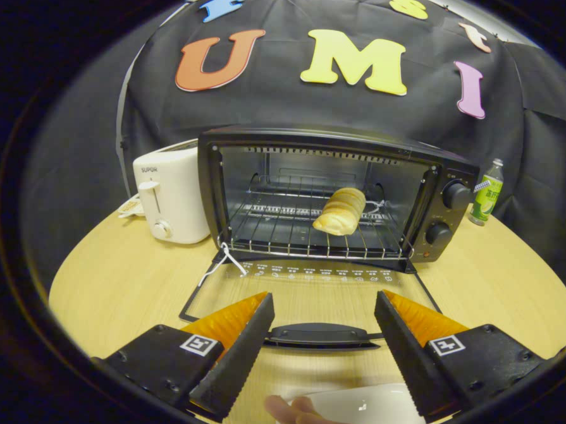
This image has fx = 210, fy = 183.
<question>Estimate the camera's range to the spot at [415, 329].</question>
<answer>7.4 cm.</answer>
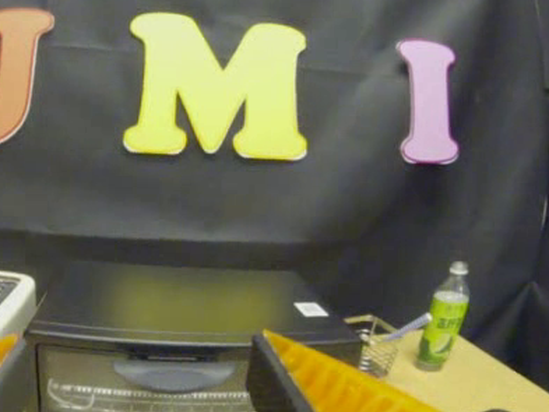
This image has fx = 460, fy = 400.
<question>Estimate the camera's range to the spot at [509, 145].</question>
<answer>104.4 cm.</answer>
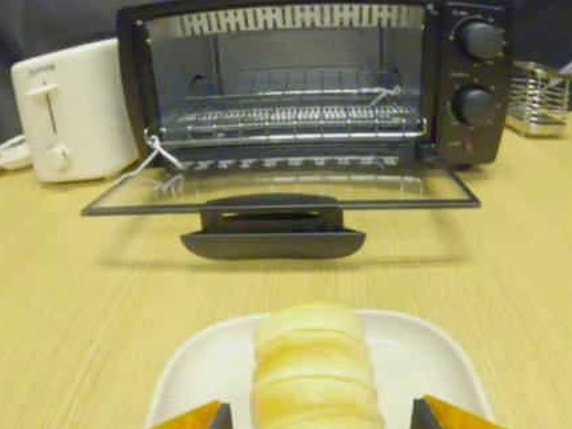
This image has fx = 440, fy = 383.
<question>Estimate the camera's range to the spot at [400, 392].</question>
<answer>16.9 cm.</answer>
